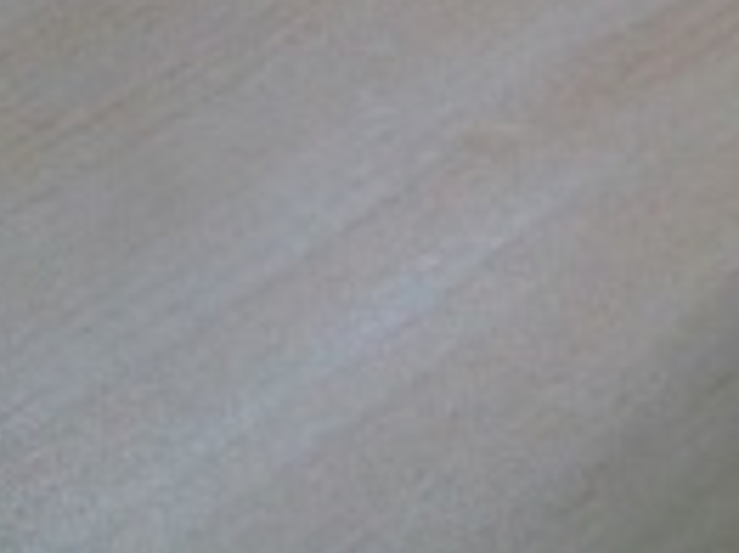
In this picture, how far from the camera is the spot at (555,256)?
Approximately 4.6 inches
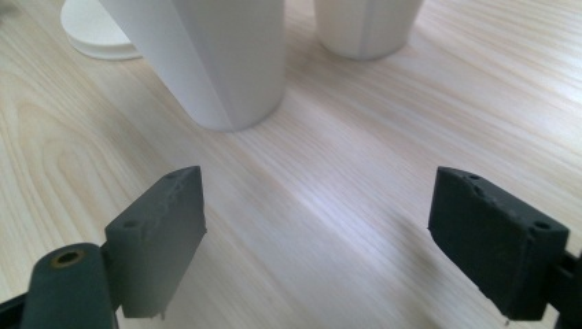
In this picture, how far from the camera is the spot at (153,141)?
Approximately 5.9 inches
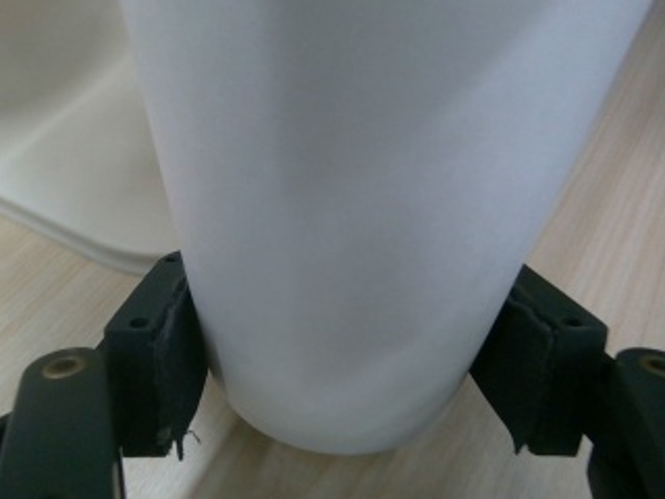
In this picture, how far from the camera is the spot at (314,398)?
Approximately 3.0 inches
